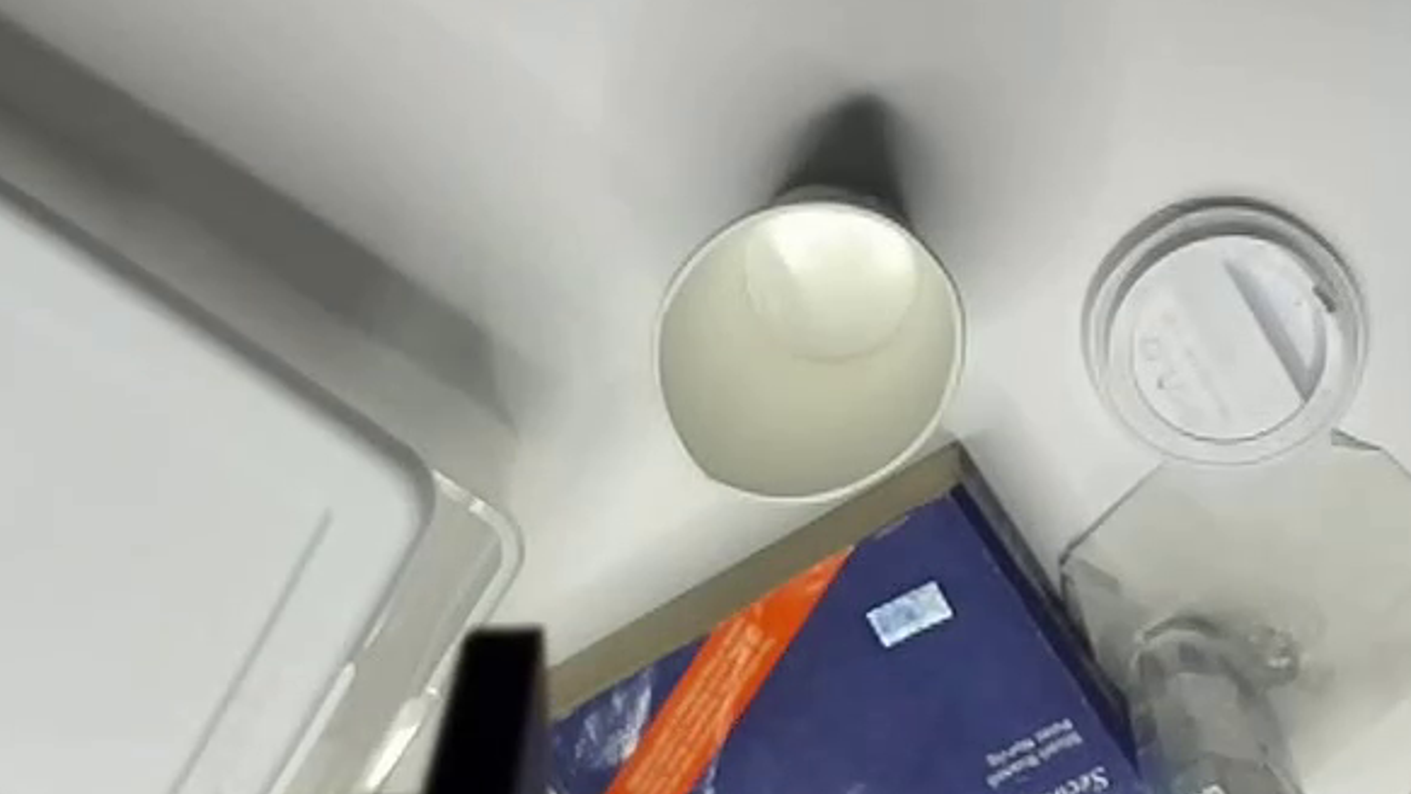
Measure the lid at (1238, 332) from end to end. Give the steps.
True size ≈ 8.9 cm
Edges: (1087, 332), (1363, 332)
Apparent size = 1363 − 1087 = 276 px
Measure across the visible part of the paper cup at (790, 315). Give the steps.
True size ≈ 8.4 cm
Edges: (738, 223), (882, 475)
Apparent size = √((882 − 738)² + (475 − 223)²) = 290 px
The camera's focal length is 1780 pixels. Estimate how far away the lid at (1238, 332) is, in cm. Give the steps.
Depth = focal length × true size / apparent size = 1780 × 8.9 / 276 = 57.4 cm
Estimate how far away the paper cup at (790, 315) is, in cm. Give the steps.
Depth = focal length × true size / apparent size = 1780 × 8.4 / 290 = 51.6 cm
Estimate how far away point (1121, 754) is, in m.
0.58
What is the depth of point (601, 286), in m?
0.60
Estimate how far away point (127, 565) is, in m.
0.53
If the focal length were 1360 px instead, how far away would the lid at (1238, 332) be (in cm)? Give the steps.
Depth = focal length × true size / apparent size = 1360 × 8.9 / 276 = 43.9 cm
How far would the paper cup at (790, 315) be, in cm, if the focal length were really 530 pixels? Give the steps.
Depth = focal length × true size / apparent size = 530 × 8.4 / 290 = 15.4 cm
